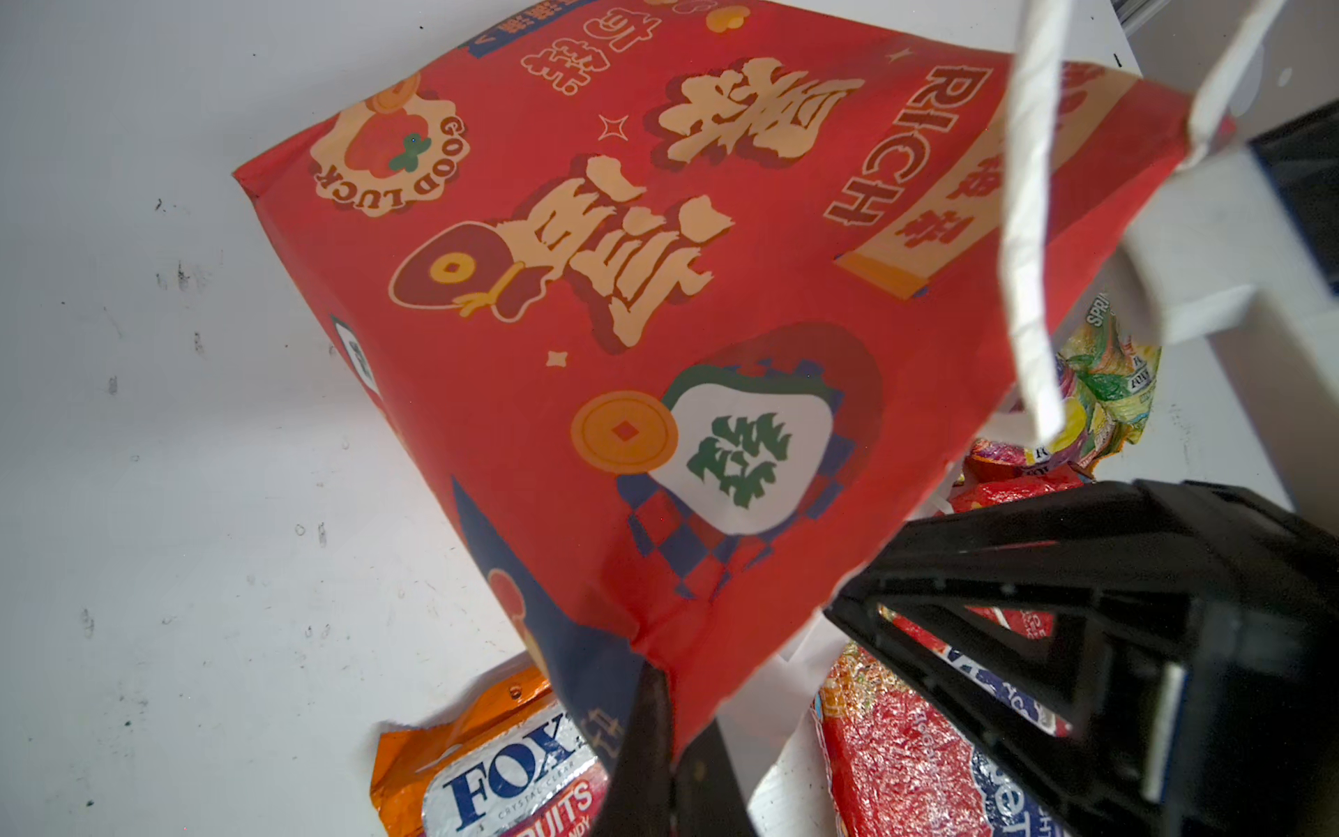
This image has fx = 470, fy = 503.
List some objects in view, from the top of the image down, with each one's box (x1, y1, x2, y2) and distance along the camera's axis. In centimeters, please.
colorful candy bag: [968, 294, 1160, 480], 36.3 cm
colorful candy bag: [371, 669, 607, 837], 22.7 cm

